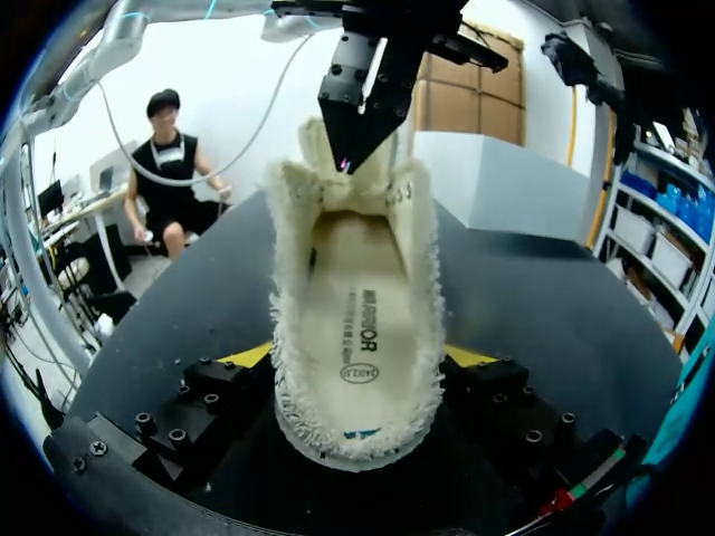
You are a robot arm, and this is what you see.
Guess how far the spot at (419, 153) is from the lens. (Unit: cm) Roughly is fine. 54
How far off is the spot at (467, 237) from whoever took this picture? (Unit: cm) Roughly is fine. 30
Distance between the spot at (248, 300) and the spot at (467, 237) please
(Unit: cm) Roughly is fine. 28
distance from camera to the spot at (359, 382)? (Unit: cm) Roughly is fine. 9
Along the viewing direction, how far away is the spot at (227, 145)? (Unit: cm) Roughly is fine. 130
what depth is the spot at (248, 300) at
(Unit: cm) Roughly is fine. 17
